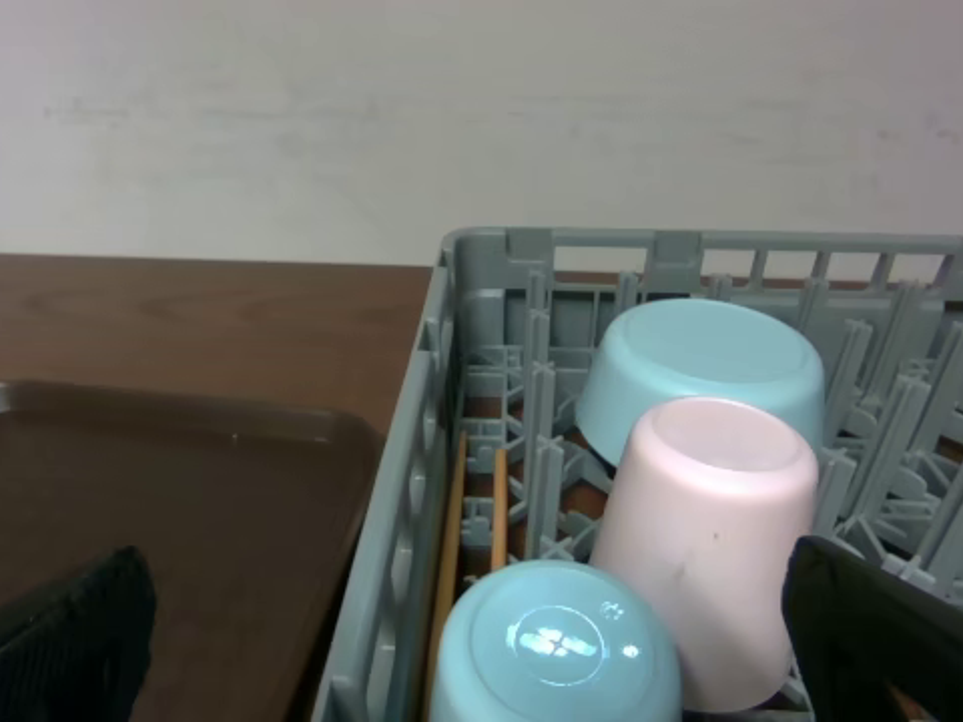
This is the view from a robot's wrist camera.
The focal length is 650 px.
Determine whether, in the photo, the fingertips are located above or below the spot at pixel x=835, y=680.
Above.
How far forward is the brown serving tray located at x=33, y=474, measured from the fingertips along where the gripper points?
23.3 centimetres.
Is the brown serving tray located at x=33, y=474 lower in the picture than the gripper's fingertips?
No.
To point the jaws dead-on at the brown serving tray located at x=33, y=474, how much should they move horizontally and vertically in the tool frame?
24.0 centimetres to the left and 14.2 centimetres down.
